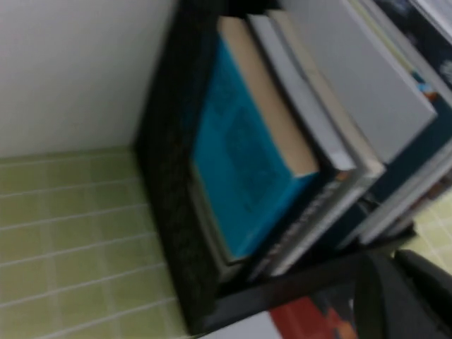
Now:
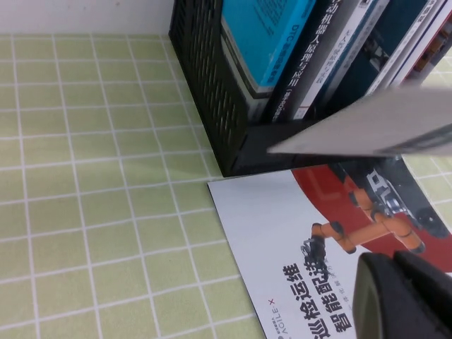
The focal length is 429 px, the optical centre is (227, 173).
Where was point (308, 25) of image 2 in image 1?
[293, 207]
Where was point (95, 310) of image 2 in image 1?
out of view
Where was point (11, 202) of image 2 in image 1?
out of view
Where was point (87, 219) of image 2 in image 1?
out of view
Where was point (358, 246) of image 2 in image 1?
out of view
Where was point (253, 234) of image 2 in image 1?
out of view
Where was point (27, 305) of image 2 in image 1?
out of view
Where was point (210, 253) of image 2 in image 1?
out of view
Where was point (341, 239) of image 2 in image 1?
out of view
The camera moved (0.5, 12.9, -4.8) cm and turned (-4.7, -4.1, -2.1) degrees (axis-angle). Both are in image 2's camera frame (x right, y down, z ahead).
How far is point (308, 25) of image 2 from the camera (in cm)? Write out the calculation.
Match in image 1: (293, 207)
Lens distortion: small
With the camera's turn undone = (293, 207) rotated by (4.7, 4.1, 2.1) degrees = (324, 175)
Parallax in y = 175 − 25 = 150 px
Pixels from centre = 175 − 173 = 2 px
Depth = (focal length × move down − pixels from centre × move ahead) ÷ parallax = (429 × 12.9 − 2 × (-4.8)) ÷ 150 = (5534.1 − (-9.6)) ÷ 150 = 5543.7 ÷ 150 = 37.0 cm
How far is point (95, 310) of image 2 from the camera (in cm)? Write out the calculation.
Match in image 1: out of view, so can't triangulate
Depth ≈ 39.1 cm
